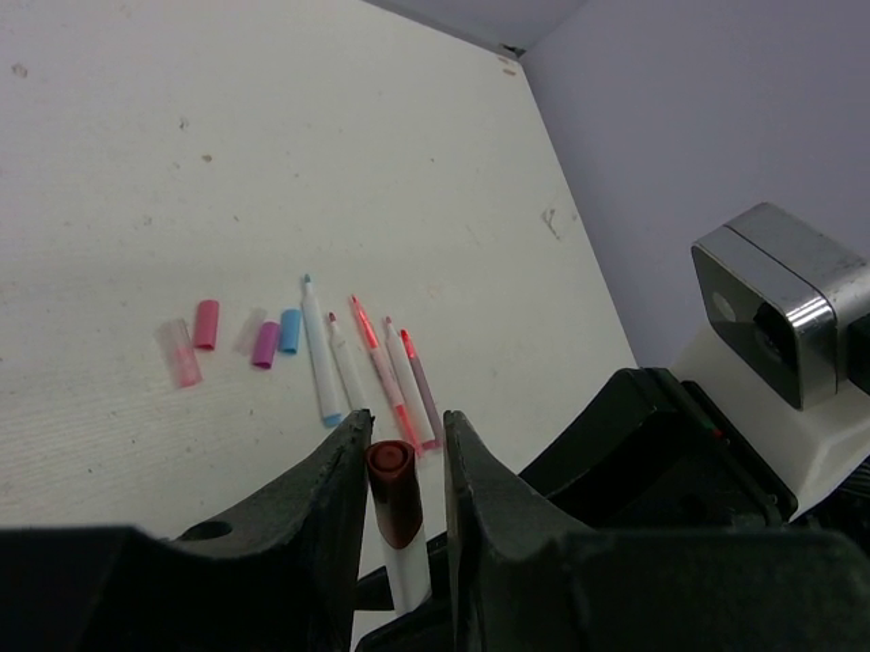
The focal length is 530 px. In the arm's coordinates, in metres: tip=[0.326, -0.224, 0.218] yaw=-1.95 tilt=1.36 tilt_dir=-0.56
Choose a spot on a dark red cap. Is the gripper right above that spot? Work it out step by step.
Dark red cap: pixel (392, 481)
Spot straight below the gripper: (176, 499)
Error right in the picture ≈ -0.018 m, ignoring height (the point only appears right of the landing spot because of the viewpoint)
Error up in the picture ≈ -0.021 m, ignoring height (the point only appears above the landing spot because of the viewpoint)
Picture right, in the arm's axes = (cos(yaw), sin(yaw)) = (cos(-1.95), sin(-1.95)) = (-0.370, -0.929)
Picture up, in the arm's axes = (-sin(yaw), cos(yaw)) = (0.929, -0.370)
Move = error right × picture right + error up × picture up = -0.018 × (-0.370, -0.929) + (-0.021) × (0.929, -0.370) = (-0.013, 0.024) m
New position = tip + move = (0.326, -0.224) + (-0.013, 0.024) = (0.313, -0.200) m
Distance to move = √((-0.013)² + 0.024²) = 0.027 m
Lined up (within 0.02 m)? 0.027 ≥ 0.02, so no
